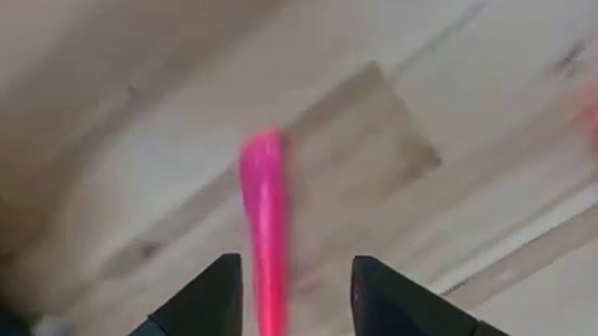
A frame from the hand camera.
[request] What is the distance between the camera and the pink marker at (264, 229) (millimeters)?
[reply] 183 mm
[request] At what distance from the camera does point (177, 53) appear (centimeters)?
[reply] 16.8 cm
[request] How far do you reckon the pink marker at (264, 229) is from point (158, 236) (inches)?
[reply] 1.6 in
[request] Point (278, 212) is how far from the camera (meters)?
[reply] 0.183 m
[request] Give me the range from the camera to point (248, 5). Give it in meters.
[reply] 0.164 m
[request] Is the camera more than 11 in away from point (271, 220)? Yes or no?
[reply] No
